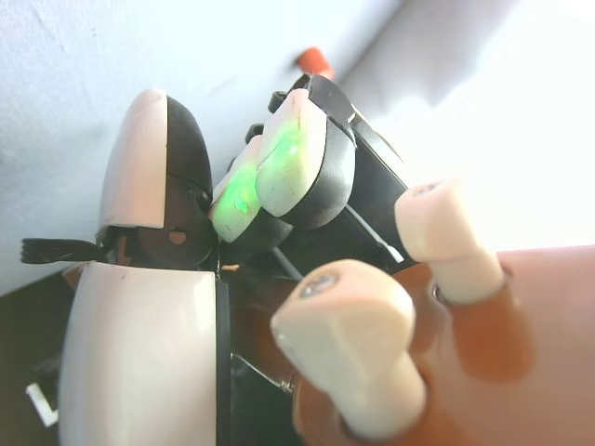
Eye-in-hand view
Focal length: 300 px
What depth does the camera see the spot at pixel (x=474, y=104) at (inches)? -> roughly 14.1 in
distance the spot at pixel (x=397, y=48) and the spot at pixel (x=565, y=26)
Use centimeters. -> roughly 17.9 cm
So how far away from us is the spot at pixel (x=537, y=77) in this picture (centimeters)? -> roughly 30.6 cm
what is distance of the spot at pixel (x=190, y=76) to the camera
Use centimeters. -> roughly 28.3 cm
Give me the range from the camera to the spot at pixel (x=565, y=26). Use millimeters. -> roughly 272 mm
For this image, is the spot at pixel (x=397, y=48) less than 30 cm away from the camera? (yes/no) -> no
